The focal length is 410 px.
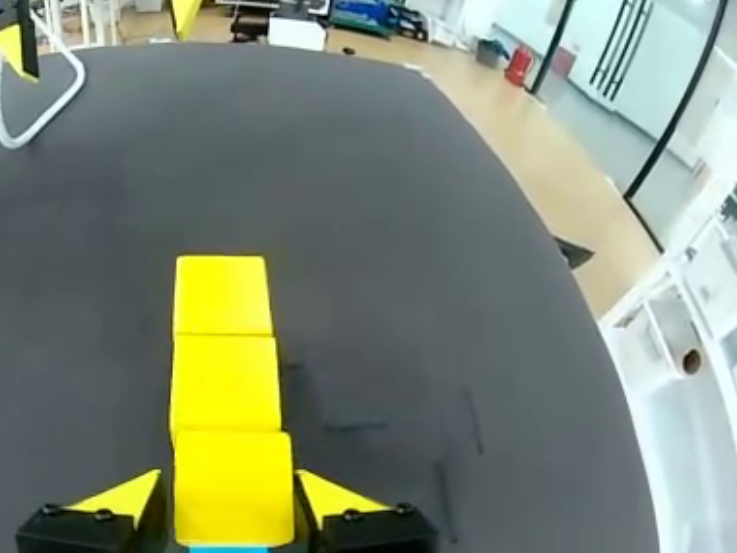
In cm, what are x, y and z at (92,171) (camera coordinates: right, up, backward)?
(-20.4, 8.9, -25.7)

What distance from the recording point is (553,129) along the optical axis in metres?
3.31

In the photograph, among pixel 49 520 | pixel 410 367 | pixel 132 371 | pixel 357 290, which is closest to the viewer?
pixel 49 520

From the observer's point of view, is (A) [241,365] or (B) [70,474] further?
(B) [70,474]

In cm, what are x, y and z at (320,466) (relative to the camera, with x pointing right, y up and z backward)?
(-1.9, -9.1, -18.2)

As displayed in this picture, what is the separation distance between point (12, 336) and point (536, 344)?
0.35 m

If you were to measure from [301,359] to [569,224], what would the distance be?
234.1 cm

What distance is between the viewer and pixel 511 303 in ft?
1.01

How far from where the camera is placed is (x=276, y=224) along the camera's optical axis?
27.5 cm

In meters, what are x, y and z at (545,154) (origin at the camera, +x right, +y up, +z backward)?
(1.371, 0.909, -2.769)

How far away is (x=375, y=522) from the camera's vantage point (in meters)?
0.08

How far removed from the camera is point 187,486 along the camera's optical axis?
86 mm

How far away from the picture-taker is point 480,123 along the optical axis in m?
2.63

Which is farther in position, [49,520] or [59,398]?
[59,398]

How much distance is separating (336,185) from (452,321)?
140mm

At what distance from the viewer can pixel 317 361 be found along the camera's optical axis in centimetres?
21.8

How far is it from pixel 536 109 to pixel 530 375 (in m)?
4.00

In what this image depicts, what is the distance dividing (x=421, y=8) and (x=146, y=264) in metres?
4.68

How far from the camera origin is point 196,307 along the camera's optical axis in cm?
11.5

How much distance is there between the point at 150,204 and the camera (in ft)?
0.83

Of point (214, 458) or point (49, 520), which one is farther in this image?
point (214, 458)

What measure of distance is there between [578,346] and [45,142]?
488 millimetres

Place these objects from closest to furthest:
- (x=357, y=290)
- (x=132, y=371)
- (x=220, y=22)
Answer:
(x=132, y=371) < (x=357, y=290) < (x=220, y=22)
